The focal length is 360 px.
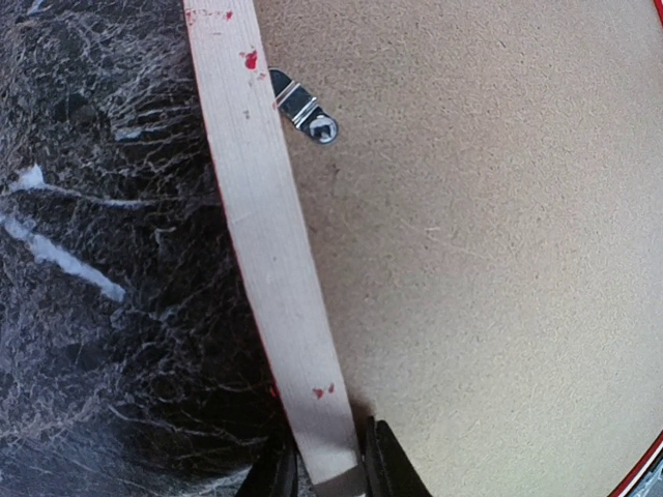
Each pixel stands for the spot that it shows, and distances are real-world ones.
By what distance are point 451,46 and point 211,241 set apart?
0.301ft

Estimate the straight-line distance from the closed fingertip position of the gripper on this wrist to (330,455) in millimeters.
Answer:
5

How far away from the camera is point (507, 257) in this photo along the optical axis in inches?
4.11

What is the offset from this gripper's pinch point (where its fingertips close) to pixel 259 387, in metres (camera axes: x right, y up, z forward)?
(-0.020, 0.015, 0.002)

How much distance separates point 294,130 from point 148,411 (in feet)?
0.29

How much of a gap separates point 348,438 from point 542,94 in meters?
0.13

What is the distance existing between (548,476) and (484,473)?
0.190ft

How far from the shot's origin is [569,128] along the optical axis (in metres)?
0.11

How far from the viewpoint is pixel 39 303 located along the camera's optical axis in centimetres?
7.5

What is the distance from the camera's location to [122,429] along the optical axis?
0.08m

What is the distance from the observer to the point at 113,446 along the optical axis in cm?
8.4

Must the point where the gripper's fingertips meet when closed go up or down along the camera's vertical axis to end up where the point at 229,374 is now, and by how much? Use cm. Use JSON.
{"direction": "up", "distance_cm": 2.0}

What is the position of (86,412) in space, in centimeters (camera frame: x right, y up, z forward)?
(-6.9, -4.8, 8.1)

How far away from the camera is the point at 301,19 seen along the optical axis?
0.271 feet

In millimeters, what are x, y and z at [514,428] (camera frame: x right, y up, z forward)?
(78, -72, 117)

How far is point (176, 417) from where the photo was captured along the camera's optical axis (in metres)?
0.09

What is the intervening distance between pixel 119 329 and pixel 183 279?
2.3 centimetres

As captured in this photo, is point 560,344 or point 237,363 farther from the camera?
point 560,344

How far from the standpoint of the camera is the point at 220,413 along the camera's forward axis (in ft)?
0.30

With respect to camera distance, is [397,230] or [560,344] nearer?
[397,230]

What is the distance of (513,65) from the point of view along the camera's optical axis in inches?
3.92

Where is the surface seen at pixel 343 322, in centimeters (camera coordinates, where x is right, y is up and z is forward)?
(0.6, -2.0, 9.4)

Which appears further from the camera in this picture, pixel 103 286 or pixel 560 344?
pixel 560 344

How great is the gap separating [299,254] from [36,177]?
0.243 ft

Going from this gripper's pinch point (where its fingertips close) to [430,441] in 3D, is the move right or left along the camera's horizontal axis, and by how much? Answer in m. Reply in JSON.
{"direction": "right", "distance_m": 0.035}
